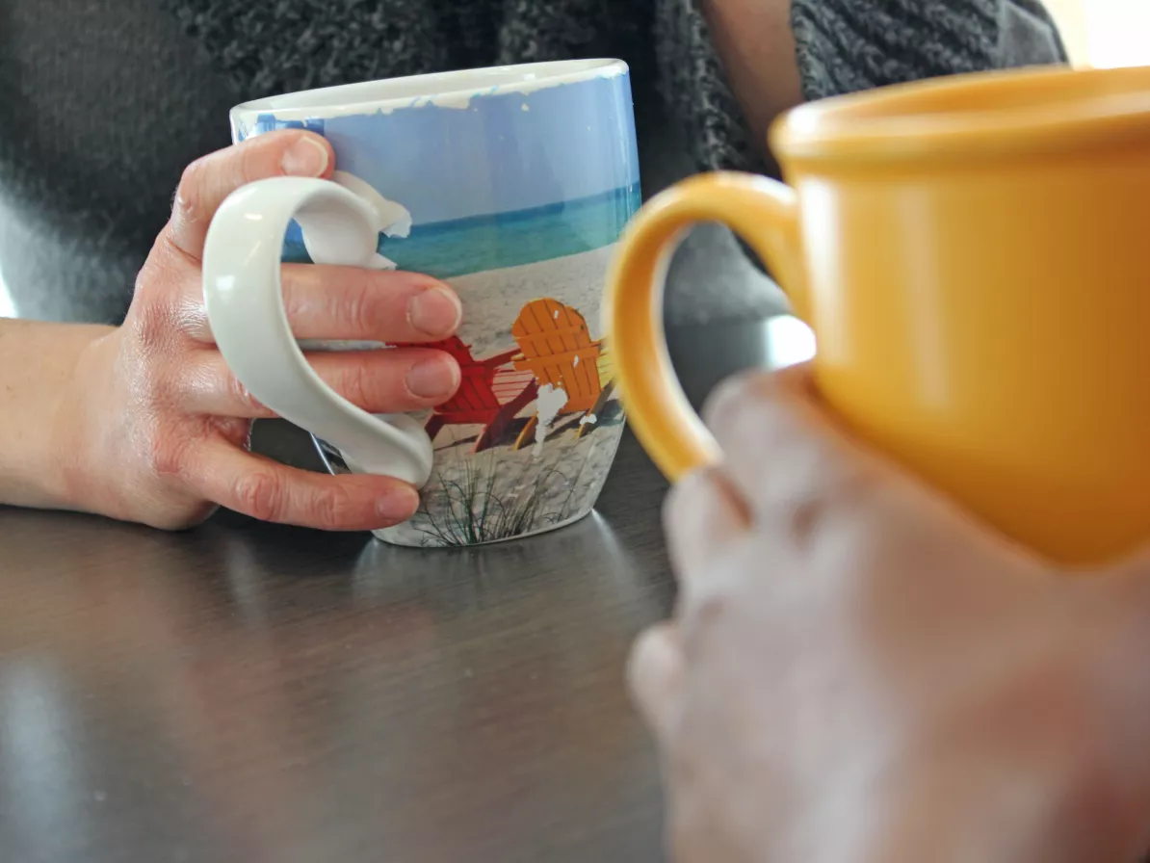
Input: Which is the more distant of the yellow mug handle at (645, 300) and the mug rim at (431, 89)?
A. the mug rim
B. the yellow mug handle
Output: A
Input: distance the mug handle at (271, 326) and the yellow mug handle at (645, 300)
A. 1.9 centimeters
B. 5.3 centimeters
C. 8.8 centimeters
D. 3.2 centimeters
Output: C
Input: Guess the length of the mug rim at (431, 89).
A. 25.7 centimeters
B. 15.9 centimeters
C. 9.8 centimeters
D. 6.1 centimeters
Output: C
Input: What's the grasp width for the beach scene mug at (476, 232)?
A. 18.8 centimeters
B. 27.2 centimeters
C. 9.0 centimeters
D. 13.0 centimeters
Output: C
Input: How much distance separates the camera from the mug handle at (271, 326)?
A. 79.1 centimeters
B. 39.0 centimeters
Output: B
